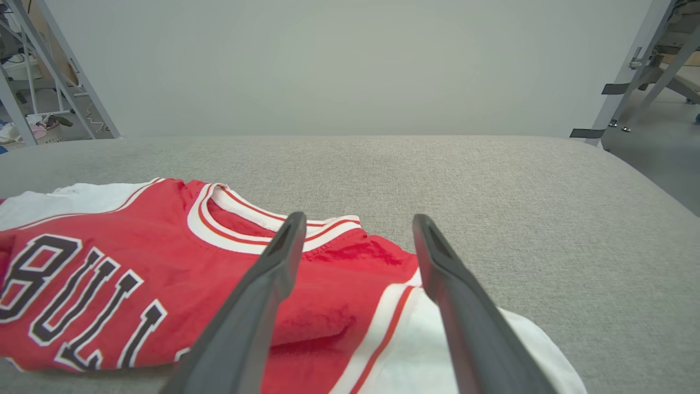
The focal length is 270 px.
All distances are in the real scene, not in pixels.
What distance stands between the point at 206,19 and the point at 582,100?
2.493 ft

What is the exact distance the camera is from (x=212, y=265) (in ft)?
0.601

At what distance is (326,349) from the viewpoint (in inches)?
5.71

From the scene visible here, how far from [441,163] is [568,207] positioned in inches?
5.23

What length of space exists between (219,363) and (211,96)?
69.4 centimetres

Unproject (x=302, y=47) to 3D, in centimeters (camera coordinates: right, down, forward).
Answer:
(-9.1, -29.4, 52.5)

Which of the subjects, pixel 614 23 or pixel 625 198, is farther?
pixel 614 23

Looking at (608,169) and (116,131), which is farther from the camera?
(116,131)

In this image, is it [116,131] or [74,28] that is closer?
[74,28]

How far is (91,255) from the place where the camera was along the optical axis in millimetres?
161

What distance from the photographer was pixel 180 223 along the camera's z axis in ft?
0.746

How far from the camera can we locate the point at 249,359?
0.059 meters

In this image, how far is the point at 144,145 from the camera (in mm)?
411

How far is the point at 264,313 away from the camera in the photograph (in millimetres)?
69

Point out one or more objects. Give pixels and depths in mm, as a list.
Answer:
- garment (328, 290): 147 mm

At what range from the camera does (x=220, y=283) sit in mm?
156

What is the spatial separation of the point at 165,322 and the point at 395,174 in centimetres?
24.1

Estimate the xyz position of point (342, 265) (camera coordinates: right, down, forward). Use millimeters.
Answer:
(-5, 51, 195)
